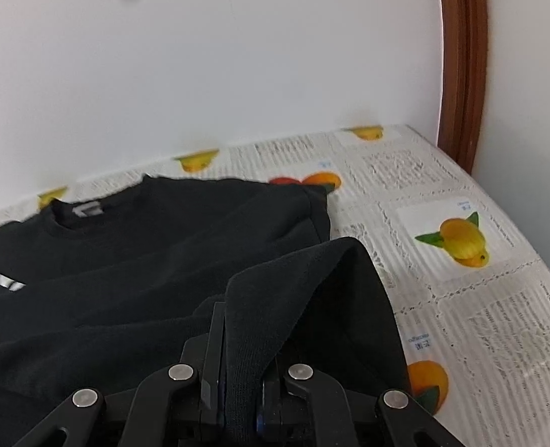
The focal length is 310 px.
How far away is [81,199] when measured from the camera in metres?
0.381

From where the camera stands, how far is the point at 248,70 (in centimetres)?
37.7

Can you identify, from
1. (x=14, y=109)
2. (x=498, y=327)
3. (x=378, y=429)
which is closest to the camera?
(x=378, y=429)

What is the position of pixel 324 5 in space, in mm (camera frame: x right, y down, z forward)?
(75, -288, 334)

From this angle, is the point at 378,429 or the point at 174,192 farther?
the point at 174,192

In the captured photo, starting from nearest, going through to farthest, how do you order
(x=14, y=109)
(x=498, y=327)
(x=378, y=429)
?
(x=378, y=429)
(x=498, y=327)
(x=14, y=109)

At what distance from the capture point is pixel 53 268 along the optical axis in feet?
0.868

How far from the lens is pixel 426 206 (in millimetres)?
301

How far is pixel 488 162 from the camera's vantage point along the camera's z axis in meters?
0.417

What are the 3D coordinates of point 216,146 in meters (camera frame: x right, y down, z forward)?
(-0.083, -0.112, 0.437)

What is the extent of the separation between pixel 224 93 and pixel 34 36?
291mm

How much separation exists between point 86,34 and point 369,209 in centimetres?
40.9

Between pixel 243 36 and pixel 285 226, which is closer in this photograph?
pixel 285 226

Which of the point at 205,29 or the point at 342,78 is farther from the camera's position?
the point at 342,78

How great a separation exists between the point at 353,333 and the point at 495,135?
1.440 ft

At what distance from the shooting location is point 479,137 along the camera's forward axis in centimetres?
42.2

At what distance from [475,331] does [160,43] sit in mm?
452

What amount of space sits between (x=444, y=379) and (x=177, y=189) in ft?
1.055

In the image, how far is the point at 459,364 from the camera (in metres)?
0.174

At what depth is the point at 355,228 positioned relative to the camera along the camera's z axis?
28.7 cm

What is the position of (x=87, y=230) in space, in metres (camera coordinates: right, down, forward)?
(-0.214, 0.007, 0.310)

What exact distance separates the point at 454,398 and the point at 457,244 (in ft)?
0.483

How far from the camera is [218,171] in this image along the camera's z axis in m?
0.389
